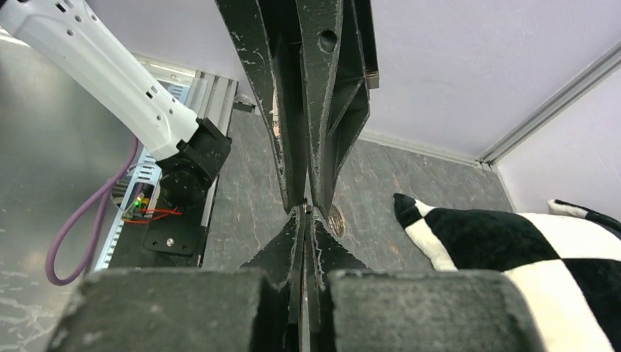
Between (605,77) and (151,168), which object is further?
(605,77)

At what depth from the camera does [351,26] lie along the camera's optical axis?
0.505ft

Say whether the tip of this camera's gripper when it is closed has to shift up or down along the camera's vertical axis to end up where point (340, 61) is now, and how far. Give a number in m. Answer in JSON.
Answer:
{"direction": "up", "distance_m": 0.077}

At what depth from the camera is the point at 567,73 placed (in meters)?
0.69

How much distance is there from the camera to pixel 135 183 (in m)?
0.49

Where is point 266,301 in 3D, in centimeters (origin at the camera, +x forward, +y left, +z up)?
(4.0, 0.5, -1.6)

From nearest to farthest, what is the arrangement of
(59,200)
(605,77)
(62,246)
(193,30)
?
(62,246), (59,200), (193,30), (605,77)

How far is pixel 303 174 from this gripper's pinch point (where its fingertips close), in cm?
1.9

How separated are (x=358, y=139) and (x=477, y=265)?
1.166 ft

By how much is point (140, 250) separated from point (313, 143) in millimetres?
391

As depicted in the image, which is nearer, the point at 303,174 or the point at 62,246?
the point at 303,174

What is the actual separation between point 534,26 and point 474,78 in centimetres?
13.6

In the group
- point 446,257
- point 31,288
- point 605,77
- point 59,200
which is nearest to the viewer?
point 31,288

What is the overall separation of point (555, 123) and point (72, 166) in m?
0.99

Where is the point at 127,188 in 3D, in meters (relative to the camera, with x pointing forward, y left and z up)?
(0.484, 0.280, -0.018)

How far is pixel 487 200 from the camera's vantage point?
75.9cm

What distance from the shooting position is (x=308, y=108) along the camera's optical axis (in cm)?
14.3

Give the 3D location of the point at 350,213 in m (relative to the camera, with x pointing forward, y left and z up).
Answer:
(0.601, -0.079, -0.068)

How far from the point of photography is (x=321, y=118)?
0.466 feet

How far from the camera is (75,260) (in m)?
0.40

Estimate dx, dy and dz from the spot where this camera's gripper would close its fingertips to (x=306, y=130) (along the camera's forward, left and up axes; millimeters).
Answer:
(0, 0, 38)

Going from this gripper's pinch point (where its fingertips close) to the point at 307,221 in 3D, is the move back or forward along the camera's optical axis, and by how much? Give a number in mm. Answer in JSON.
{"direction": "back", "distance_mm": 28}

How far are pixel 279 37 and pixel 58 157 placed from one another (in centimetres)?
49.1

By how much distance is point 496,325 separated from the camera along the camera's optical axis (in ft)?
0.10

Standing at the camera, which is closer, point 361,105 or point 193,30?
point 361,105

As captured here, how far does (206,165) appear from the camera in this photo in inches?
15.64

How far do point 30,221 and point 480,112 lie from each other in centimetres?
89.6
